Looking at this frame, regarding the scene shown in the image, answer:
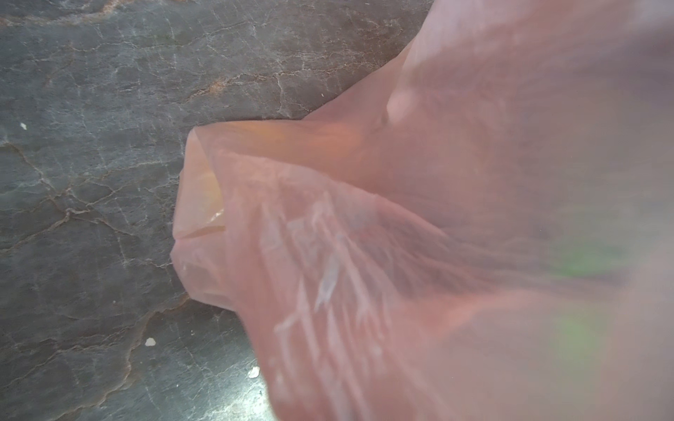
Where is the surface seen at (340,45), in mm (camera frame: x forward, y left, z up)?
(292, -7, 190)

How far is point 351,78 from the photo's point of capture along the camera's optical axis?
286mm

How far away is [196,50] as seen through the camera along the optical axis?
0.236 meters

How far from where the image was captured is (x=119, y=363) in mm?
168

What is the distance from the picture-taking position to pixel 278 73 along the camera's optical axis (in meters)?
0.258

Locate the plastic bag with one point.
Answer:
(401,219)

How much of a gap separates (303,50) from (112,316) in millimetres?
296

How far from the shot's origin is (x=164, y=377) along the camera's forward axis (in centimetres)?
17.4

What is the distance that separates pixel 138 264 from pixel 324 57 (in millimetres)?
269

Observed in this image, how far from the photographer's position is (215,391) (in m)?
0.181

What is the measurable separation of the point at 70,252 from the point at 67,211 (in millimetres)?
30

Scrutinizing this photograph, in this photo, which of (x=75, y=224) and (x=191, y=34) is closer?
(x=75, y=224)

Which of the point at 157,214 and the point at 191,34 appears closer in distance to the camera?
the point at 157,214

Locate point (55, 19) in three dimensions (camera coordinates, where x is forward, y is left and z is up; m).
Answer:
(0.205, 0.243, 0.154)

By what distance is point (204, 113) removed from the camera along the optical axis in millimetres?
225

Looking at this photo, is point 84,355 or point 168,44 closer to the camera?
point 84,355

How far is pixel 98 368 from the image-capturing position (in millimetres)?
164

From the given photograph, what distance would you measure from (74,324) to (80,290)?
21 mm
